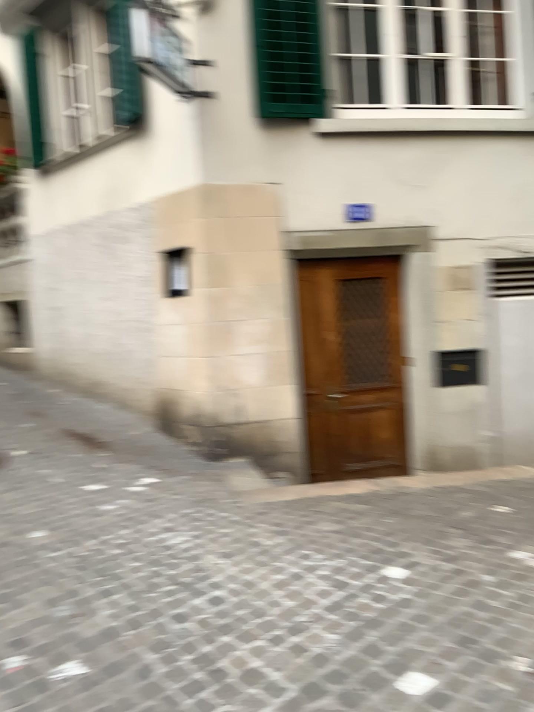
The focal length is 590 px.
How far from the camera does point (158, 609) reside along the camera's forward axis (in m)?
2.57

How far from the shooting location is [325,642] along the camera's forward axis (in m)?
2.26

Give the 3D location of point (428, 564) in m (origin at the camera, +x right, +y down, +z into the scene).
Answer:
(0.78, 1.04, 2.86)

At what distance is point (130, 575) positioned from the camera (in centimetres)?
289

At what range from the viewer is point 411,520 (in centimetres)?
349

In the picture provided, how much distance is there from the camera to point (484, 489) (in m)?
4.07

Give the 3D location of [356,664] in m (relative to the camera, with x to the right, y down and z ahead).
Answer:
(0.32, 1.13, 2.12)

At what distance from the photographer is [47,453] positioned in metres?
4.97

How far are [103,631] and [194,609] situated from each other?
382 mm

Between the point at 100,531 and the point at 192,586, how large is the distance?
3.05ft

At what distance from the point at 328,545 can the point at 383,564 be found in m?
0.36

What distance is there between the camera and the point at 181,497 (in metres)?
4.03

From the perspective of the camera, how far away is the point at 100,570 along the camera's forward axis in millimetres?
2959

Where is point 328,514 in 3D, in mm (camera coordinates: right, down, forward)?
(380, 1015, 3627)

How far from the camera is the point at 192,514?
12.1 ft
